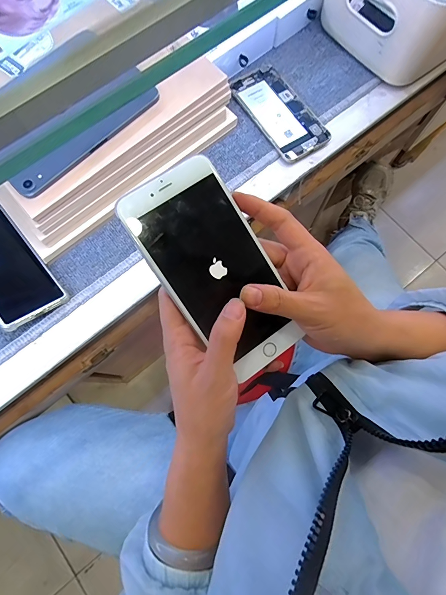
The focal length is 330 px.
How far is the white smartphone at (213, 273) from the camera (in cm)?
23.6
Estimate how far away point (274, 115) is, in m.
0.469
